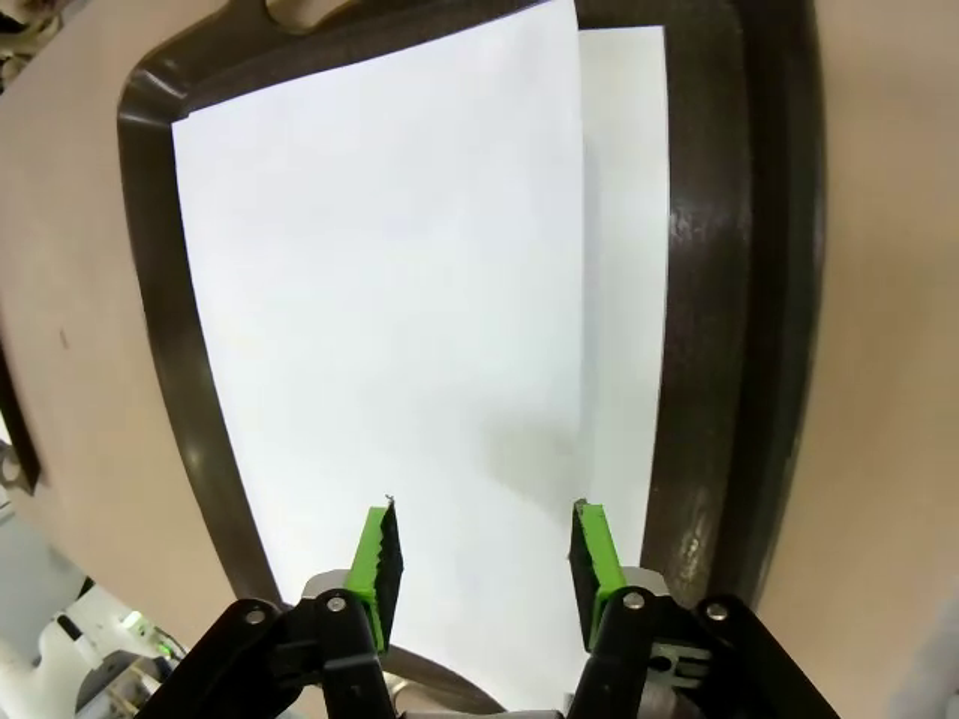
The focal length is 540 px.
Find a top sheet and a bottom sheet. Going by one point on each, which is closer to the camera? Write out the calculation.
Top sheet: pixel (388, 331), depth ≈ 20.3 cm
Bottom sheet: pixel (625, 256), depth ≈ 15.6 cm
Depths: 15.6 < 20.3
Closer to the camera: bottom sheet
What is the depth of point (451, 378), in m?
0.198
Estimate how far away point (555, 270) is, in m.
0.167
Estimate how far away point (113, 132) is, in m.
0.238
